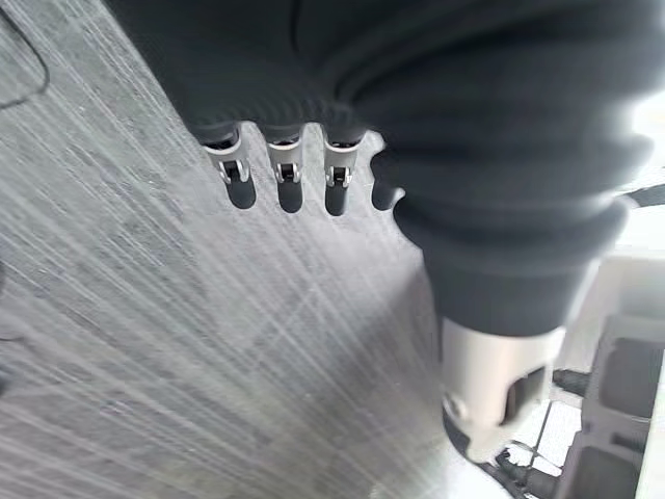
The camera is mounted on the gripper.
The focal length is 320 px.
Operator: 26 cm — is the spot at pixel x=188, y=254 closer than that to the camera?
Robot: No
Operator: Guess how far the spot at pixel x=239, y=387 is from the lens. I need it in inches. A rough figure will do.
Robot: I'd estimate 30 in.
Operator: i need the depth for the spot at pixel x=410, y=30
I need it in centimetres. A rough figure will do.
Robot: The spot at pixel x=410, y=30 sits about 4 cm away.
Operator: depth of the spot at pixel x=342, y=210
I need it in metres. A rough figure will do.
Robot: It's roughly 0.18 m from the lens.
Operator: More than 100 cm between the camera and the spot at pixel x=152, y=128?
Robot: No
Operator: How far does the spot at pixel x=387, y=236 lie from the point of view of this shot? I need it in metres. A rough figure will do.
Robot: 1.01 m.
